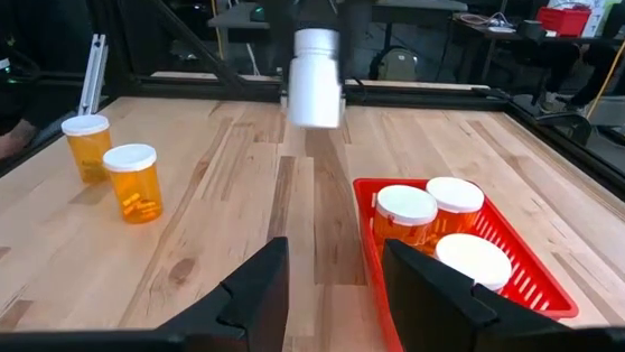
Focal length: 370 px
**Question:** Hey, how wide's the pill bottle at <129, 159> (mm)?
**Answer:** Roughly 39 mm.

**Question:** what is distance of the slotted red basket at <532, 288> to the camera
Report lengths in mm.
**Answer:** About 238 mm.

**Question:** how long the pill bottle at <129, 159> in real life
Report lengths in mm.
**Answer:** It comes to about 74 mm.

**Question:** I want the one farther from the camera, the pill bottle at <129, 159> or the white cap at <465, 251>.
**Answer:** The pill bottle.

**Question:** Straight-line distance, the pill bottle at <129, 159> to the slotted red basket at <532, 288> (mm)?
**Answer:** approx 334 mm

